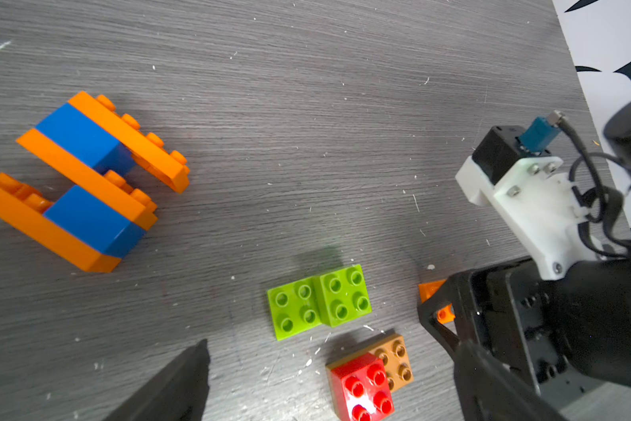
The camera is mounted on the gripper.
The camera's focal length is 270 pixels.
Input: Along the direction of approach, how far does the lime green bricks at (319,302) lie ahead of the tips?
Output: 74 mm
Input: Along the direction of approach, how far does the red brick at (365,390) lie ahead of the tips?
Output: 41 mm
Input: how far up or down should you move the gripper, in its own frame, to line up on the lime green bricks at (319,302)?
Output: down by 46 mm
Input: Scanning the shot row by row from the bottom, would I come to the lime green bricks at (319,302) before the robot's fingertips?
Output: no
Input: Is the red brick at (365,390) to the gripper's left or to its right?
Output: right
